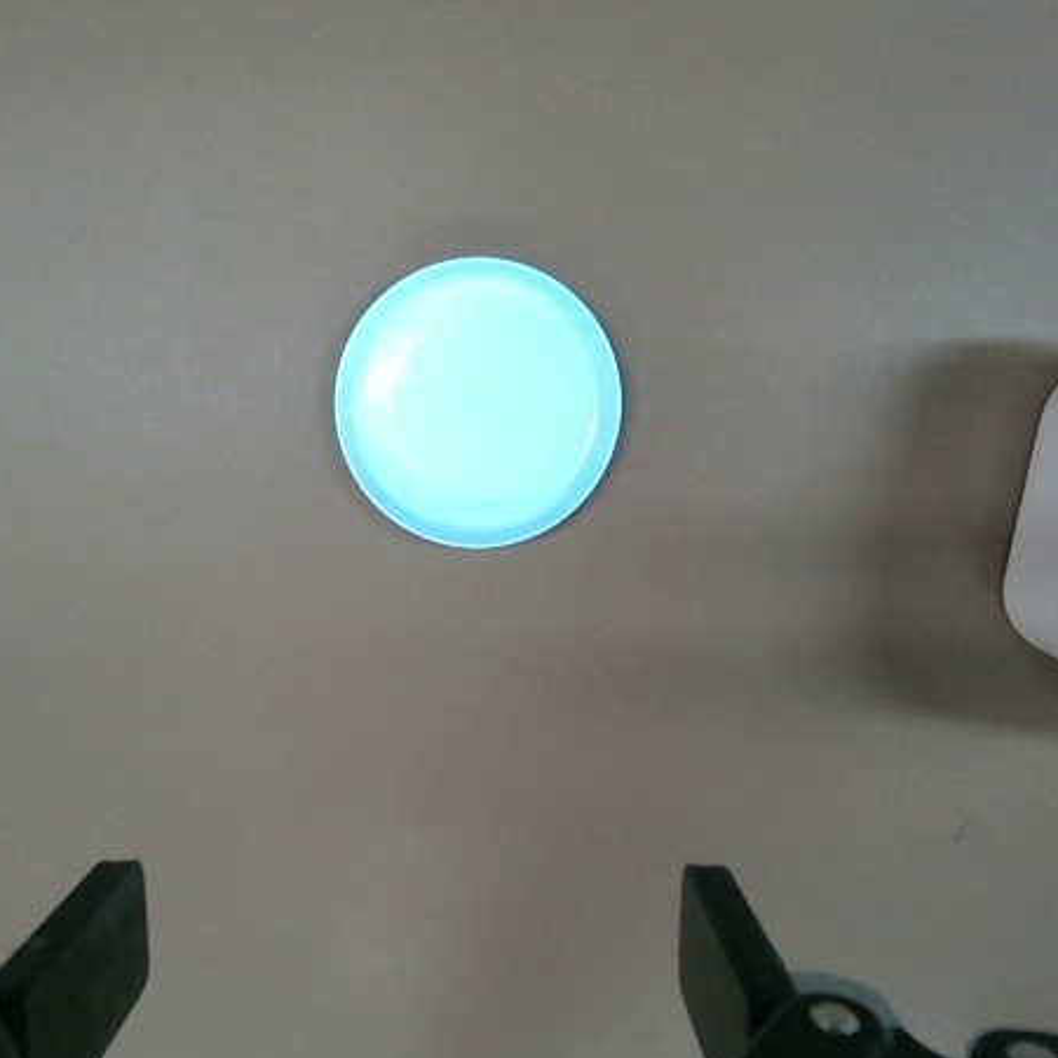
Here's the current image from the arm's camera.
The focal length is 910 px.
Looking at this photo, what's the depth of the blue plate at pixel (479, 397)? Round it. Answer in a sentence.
The camera sees the blue plate at pixel (479, 397) at a depth of 60 centimetres.

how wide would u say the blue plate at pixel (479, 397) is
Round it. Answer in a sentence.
Width-wise, the blue plate at pixel (479, 397) comes in at 19 centimetres.

